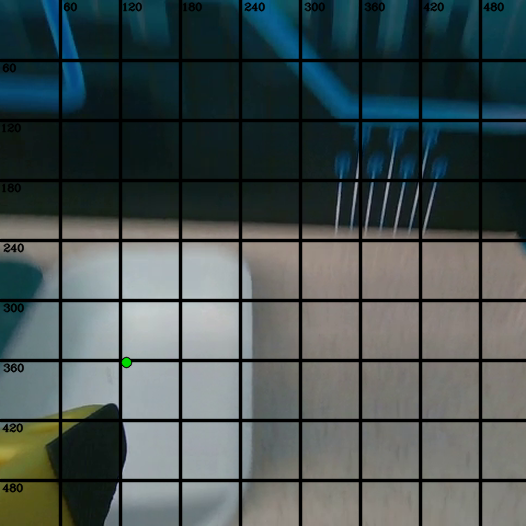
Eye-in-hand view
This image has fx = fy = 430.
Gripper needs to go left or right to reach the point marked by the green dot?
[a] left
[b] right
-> a
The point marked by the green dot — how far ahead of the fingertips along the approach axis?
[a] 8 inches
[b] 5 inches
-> a
